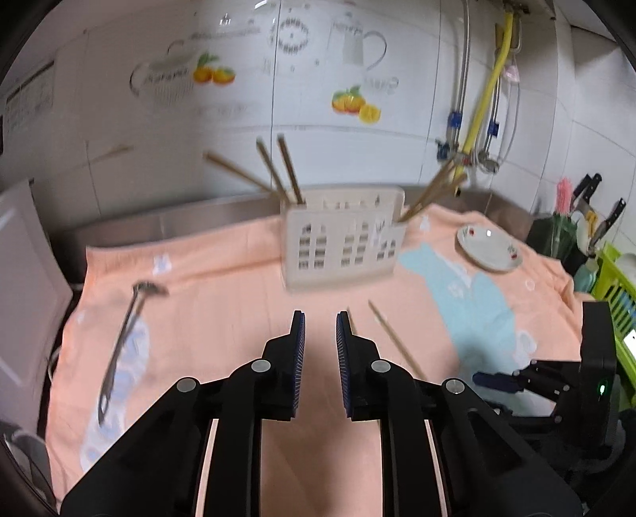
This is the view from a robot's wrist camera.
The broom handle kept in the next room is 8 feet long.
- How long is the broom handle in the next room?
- The broom handle is 8 feet long.
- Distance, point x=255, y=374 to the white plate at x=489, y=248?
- 63.3 centimetres.
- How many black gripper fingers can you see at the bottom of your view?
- There are two black gripper fingers.
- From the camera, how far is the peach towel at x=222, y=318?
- 31.3 centimetres.
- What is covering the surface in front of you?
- A peach-coloured cloth with pale blue patches is covering it.
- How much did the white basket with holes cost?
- Can't tell from the photo.
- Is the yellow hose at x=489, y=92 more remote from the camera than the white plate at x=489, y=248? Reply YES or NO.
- NO.
